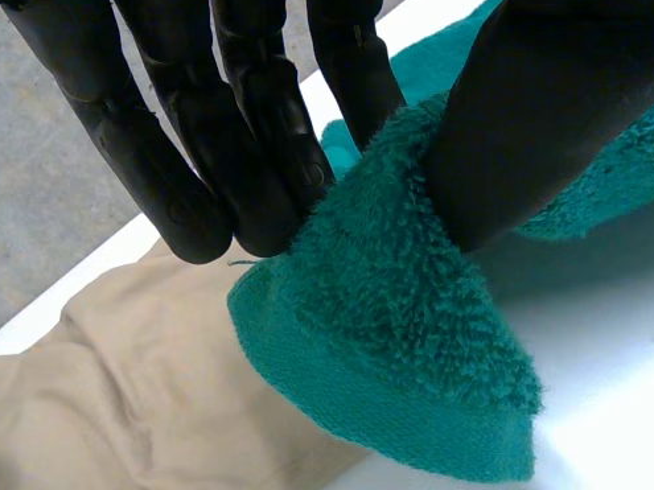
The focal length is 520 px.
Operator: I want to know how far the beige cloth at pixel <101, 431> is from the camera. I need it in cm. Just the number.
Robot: 27.7
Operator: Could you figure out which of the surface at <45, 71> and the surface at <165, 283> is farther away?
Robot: surface at <45, 71>
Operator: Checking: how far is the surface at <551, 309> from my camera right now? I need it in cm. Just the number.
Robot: 23.9
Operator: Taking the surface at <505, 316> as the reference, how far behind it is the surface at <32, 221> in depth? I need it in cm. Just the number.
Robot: 31.3
